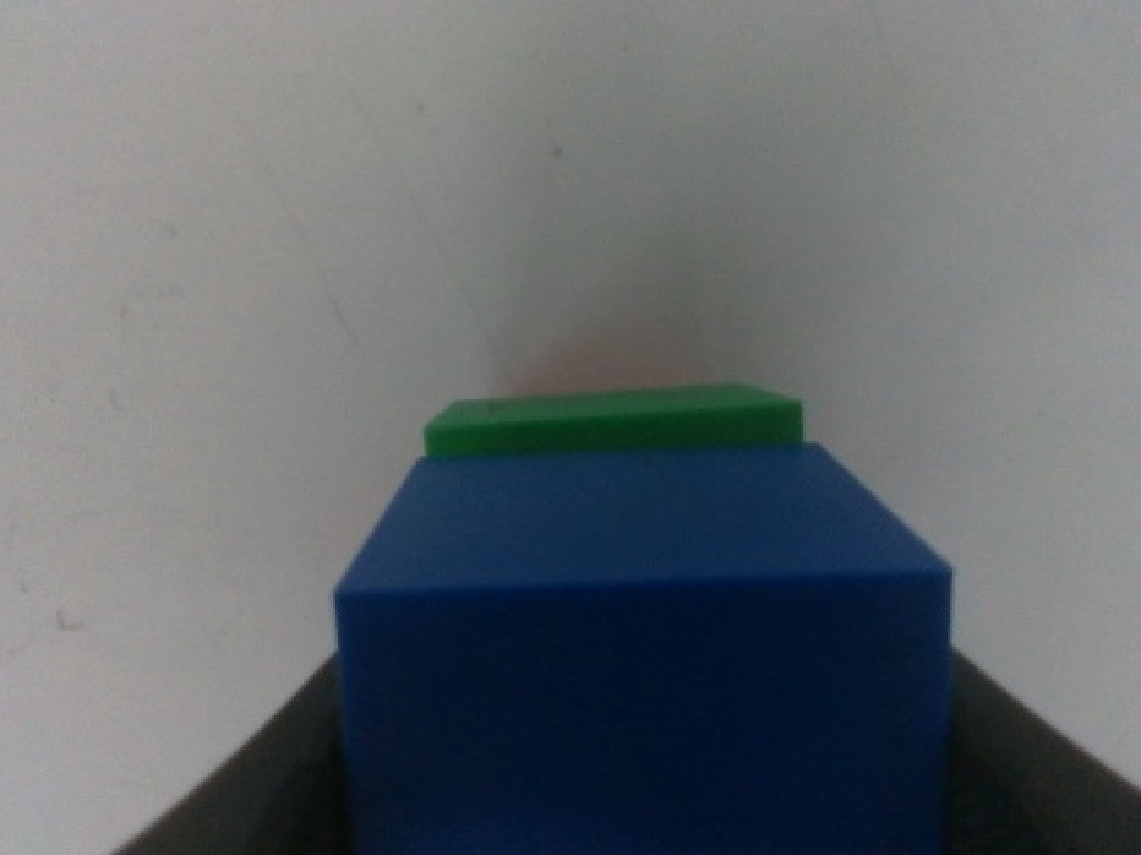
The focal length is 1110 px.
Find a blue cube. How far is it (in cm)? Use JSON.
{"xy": [647, 662], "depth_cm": 9.8}
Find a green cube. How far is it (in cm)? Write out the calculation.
Pixel: (615, 422)
Endpoints: (426, 427), (800, 413)
Size in pixels = √((800 - 426)² + (427 - 413)²) = 374 px
True size ≈ 7.4 cm
Distance from the camera = focal length × true size / size in pixels = 1110 × 7.4 / 374 = 22.0 cm
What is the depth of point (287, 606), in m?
0.24
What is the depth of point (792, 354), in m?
0.24
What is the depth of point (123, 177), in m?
0.23
